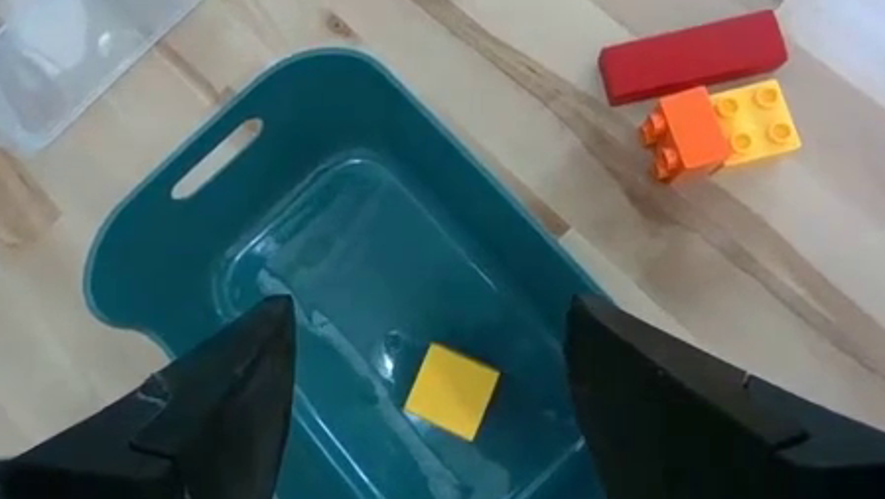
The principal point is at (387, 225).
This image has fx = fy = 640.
Q: Using the camera axes x forward, y right, z down, what are the x, y, z coordinates of the red bar in centimeters?
A: (28.4, 13.8, -7.3)
